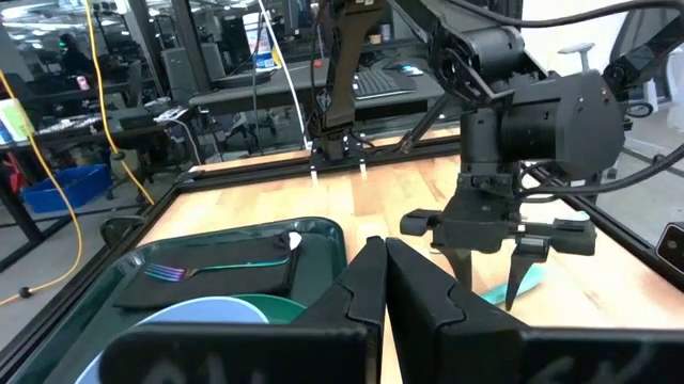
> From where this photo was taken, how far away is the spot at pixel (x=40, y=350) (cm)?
39.7cm
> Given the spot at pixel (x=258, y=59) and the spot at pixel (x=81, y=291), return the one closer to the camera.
The spot at pixel (x=81, y=291)
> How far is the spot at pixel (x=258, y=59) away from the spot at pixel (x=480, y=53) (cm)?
133.2cm
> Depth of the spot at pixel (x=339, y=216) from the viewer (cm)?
61.0cm
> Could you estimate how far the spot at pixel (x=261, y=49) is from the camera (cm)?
142.9cm
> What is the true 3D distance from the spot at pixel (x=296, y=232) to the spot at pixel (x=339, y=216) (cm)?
8.3cm
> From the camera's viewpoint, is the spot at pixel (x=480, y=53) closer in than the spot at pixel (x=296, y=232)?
Yep
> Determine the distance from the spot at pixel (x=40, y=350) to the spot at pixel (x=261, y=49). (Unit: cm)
129.8cm
